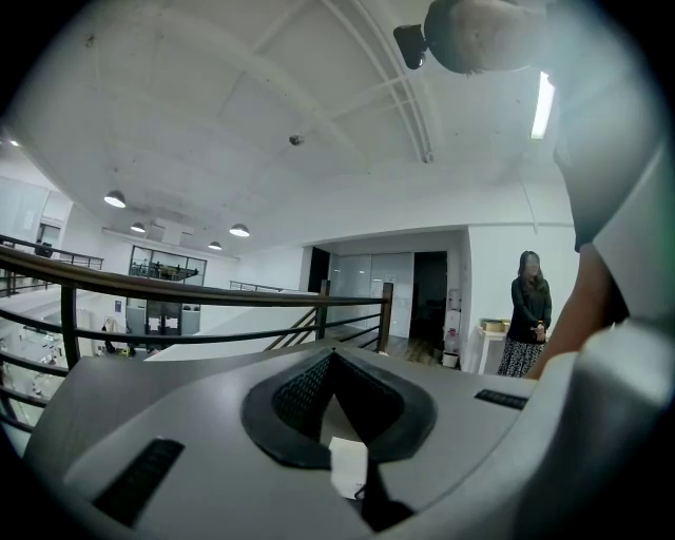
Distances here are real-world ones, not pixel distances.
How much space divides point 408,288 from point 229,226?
708.3 centimetres

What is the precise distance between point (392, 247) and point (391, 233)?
1.828m

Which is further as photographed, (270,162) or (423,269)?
(423,269)

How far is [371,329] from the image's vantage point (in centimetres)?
207.0

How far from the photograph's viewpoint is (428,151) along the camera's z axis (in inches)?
80.85

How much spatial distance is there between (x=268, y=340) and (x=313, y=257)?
2.858 m

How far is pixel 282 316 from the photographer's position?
2702 millimetres

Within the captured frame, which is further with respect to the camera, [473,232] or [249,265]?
[249,265]

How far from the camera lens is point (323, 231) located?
3554mm

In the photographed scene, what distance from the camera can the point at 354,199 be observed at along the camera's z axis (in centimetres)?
315.6

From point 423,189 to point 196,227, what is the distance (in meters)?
7.241

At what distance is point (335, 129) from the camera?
6.890 ft

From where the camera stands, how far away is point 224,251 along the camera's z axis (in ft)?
21.923

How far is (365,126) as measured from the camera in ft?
6.574

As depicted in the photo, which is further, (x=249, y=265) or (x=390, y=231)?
(x=249, y=265)

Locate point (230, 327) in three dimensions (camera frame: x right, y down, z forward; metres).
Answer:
(-1.512, 0.827, 1.982)

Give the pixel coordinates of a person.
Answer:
[527,311]

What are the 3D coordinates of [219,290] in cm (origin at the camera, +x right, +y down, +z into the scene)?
(-56.1, 9.9, 67.2)
